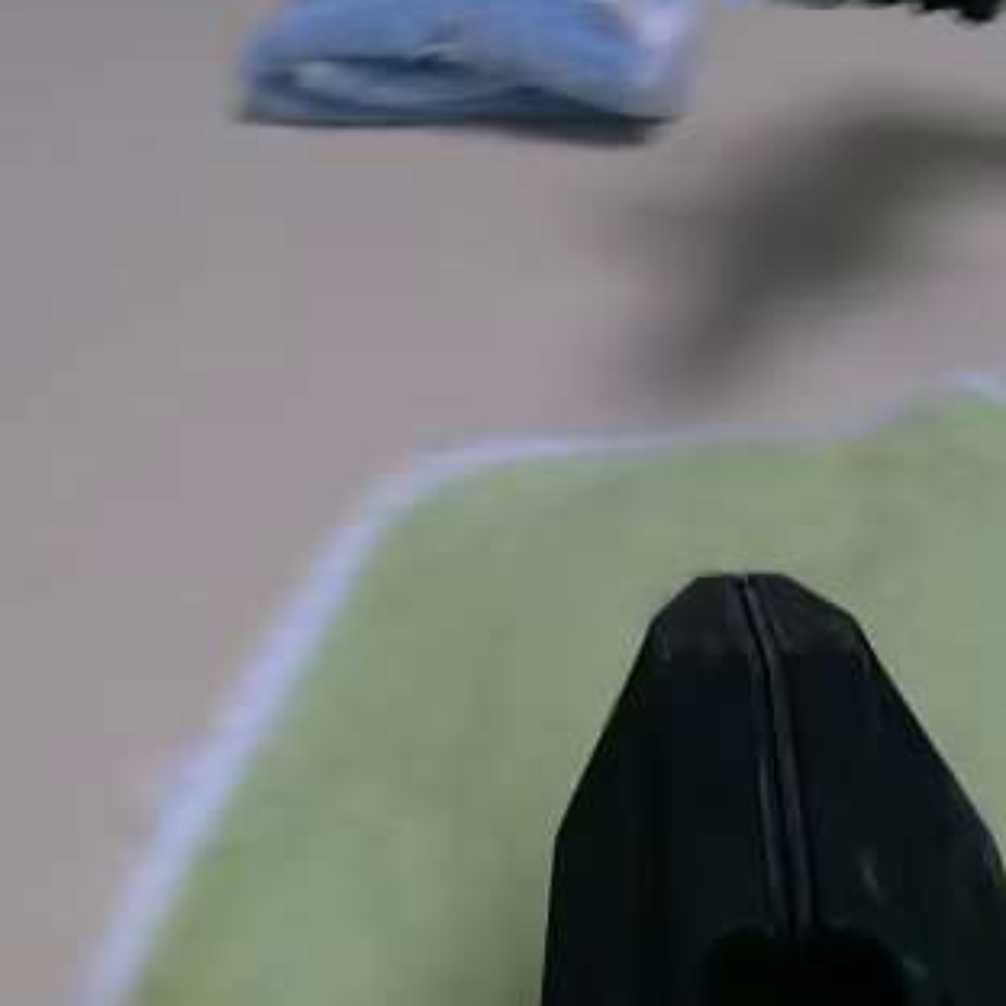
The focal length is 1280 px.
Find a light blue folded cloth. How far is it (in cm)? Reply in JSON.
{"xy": [475, 17], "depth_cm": 36.3}
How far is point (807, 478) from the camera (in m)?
0.261
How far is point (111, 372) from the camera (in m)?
0.293
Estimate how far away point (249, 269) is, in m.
0.326
